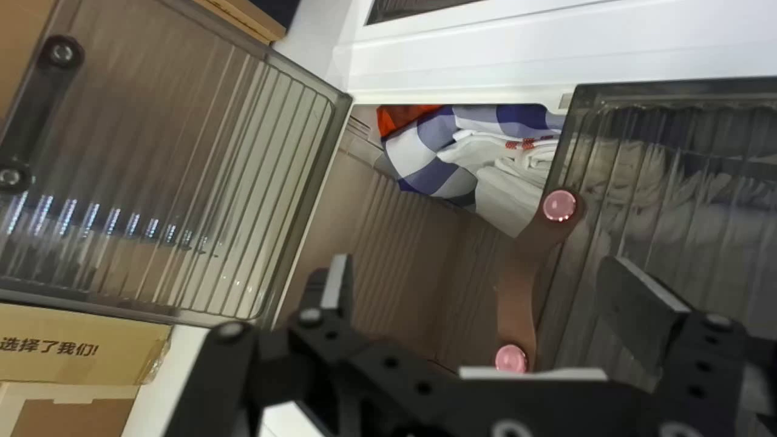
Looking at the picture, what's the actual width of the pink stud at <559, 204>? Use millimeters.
I'd say 15 mm.
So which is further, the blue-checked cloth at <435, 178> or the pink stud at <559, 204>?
The blue-checked cloth sits farther back.
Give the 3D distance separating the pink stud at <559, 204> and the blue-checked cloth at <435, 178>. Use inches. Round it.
Approximately 9 in.
